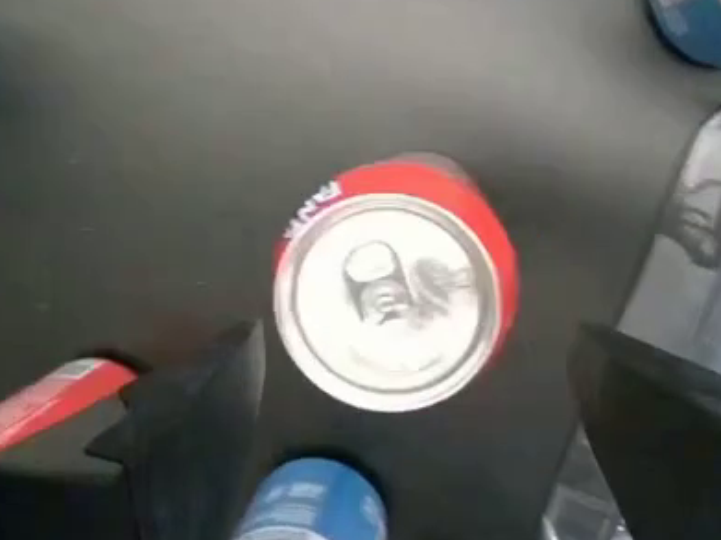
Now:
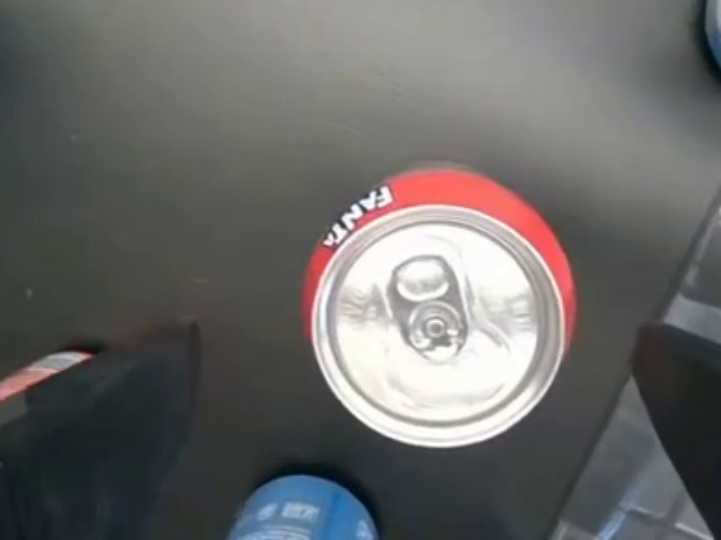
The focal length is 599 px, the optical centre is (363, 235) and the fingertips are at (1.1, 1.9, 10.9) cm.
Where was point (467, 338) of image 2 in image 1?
[414, 310]
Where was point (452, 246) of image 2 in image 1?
[394, 230]
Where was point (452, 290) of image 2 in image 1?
[396, 269]
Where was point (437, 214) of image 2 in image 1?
[381, 202]
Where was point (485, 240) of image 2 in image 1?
[427, 223]
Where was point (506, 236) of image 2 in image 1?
[443, 218]
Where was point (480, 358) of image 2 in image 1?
[428, 328]
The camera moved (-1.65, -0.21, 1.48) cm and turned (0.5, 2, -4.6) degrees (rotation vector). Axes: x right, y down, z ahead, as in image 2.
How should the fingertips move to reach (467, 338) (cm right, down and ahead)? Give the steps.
In image 1: (414, 310)
Lens distortion: small
Without the rotation = (414, 310) rotated by (-0.5, -2, 4.6) degrees = (387, 318)
Parallax in x = 387 - 467 = -80 px
Pixels from centre = 387 - 363 = 24 px
Depth = (focal length * move right - pixels from centre * move ahead) / parallax = (599 * (-1.65) - 24 * 1.48) / (-80) = (-988.35 - 35.52) / (-80) = -1023.87 / (-80) = 12.8 cm
Right of the camera = (x - centre x) * depth / focal length = (467 - 363) * 12.8 / 599 = 2.2 cm
Down from the camera = (y - centre y) * depth / focal length = (338 - 235) * 12.8 / 599 = 2.2 cm
From the fingertips = (right, down, depth) - fingertips = (2.2, 2.2, 12.8) - (1.1, 1.9, 10.9) = (1.1, 0.3, 1.9) cm
Would closing now pinch that exact spot? no
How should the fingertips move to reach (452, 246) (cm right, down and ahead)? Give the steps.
In image 1: (394, 230)
Lens distortion: small
Without the rotation = (394, 230) rotated by (-0.5, -2, 4.6) degrees = (373, 237)
Parallax in x = 373 - 452 = -79 px
Pixels from centre = 373 - 363 = 10 px
Depth = (focal length * move right - pixels from centre * move ahead) / parallax = (599 * (-1.65) - 10 * 1.48) / (-79) = (-988.35 - 14.8) / (-79) = -1003.15 / (-79) = 12.7 cm
Right of the camera = (x - centre x) * depth / focal length = (452 - 363) * 12.7 / 599 = 1.9 cm
Down from the camera = (y - centre y) * depth / focal length = (246 - 235) * 12.7 / 599 = 0.2 cm
From the fingertips = (right, down, depth) - fingertips = (1.9, 0.2, 12.7) - (1.1, 1.9, 10.9) = (0.8, -1.7, 1.8) cm
Would closing now pinch that exact spot? no
